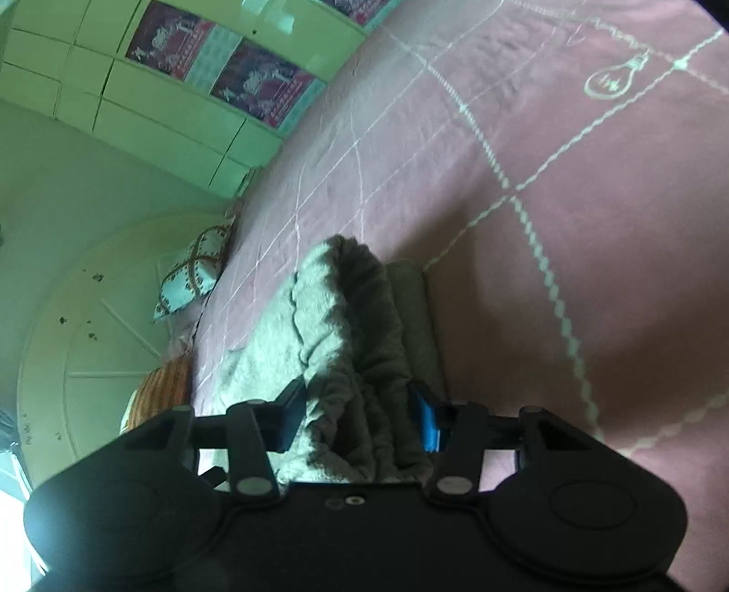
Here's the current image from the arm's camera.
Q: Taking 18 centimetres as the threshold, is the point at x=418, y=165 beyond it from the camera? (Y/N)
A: Y.
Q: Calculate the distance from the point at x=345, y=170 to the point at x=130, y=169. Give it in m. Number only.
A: 2.034
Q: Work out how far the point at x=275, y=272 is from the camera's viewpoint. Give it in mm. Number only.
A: 504
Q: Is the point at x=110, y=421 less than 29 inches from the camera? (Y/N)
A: N.
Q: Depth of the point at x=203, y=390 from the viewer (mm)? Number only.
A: 676
